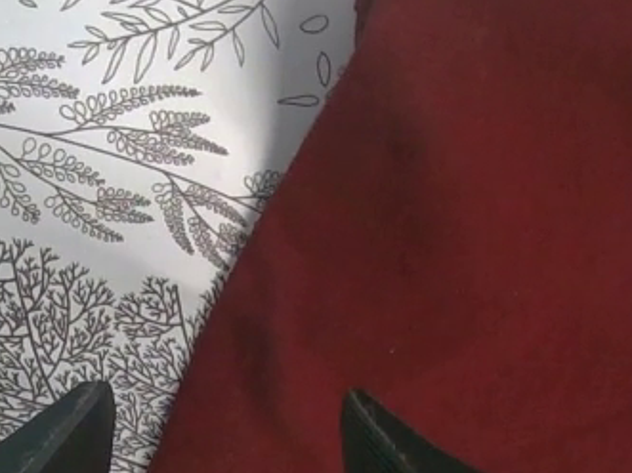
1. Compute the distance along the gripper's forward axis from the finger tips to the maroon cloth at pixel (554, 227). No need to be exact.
5 centimeters.
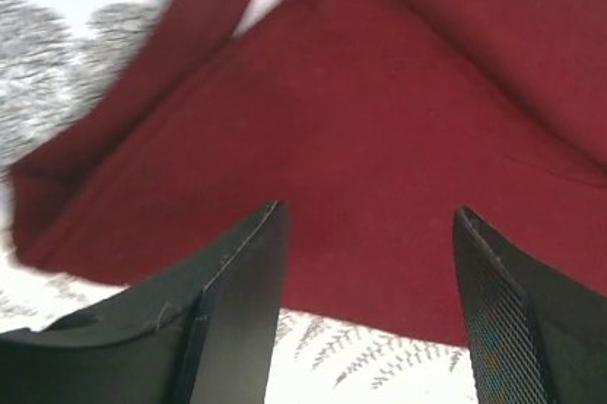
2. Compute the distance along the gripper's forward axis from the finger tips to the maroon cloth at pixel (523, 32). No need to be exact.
10 centimeters.
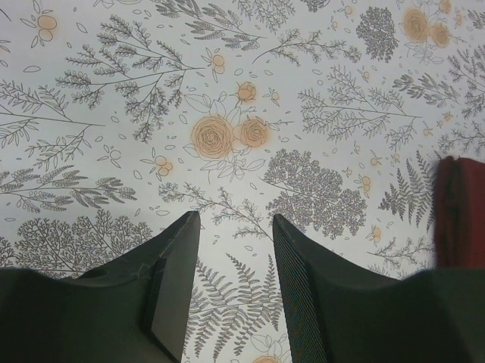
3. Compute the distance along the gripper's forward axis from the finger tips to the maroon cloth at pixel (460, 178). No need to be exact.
13 centimeters.
